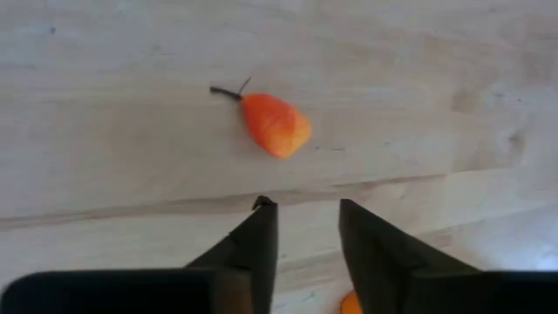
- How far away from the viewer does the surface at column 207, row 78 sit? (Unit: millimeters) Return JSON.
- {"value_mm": 130}
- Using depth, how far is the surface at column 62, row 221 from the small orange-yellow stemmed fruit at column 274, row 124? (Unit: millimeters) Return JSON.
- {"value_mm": 101}
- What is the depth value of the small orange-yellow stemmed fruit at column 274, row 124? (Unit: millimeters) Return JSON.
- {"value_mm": 125}
